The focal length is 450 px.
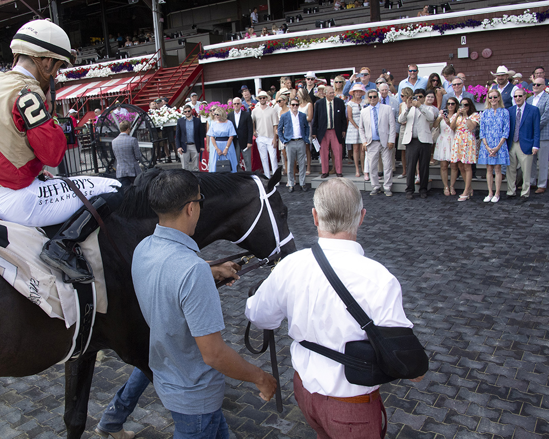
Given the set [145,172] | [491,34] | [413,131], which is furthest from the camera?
[491,34]

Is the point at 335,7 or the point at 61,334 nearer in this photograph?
the point at 61,334

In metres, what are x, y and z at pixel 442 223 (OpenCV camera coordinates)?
(3.06, 0.07, 8.16)

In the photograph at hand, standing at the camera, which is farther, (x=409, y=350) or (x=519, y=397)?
(x=519, y=397)

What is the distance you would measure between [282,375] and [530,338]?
8.03ft

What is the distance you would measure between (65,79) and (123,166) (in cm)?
2534

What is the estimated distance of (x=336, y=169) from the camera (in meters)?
11.3

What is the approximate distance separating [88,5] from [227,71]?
1767 centimetres

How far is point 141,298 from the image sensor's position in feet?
7.27

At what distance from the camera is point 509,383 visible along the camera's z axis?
3.69m

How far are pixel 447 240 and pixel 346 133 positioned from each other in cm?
478

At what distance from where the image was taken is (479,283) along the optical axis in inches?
221

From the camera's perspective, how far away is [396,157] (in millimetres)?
12297

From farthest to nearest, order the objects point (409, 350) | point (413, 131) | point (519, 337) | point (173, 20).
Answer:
point (173, 20), point (413, 131), point (519, 337), point (409, 350)

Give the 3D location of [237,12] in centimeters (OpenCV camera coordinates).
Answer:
(-258, -1439, 3111)

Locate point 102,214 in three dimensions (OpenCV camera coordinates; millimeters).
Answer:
(-1094, -33, 2840)

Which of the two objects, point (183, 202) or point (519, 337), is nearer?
point (183, 202)

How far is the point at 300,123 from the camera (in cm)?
1127

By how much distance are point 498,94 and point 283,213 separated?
728 cm

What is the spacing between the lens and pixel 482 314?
488cm

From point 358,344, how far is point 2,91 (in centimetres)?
224

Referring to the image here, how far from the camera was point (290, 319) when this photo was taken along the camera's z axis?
2.15m

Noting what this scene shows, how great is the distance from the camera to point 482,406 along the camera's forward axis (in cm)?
343
